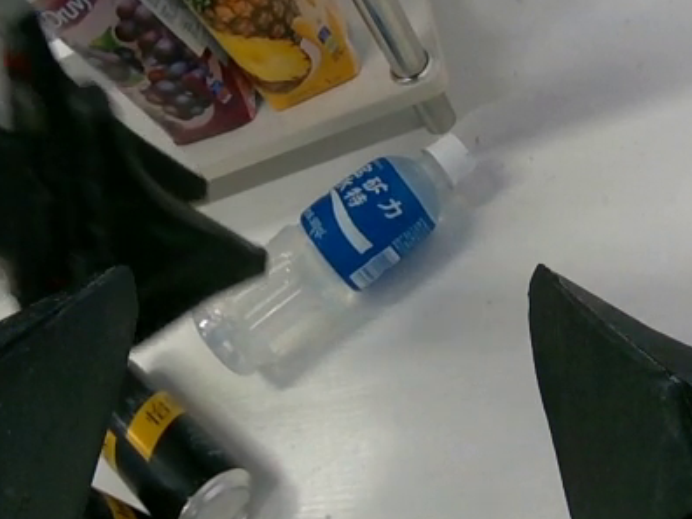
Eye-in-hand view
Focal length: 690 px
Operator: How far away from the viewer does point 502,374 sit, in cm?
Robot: 41.3 cm
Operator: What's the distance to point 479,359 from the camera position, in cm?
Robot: 42.3 cm
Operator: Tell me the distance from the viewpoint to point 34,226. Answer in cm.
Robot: 23.5 cm
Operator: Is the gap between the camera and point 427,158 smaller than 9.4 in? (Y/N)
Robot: N
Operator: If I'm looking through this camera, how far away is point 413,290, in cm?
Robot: 46.1 cm
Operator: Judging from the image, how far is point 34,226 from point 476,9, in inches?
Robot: 16.4 in
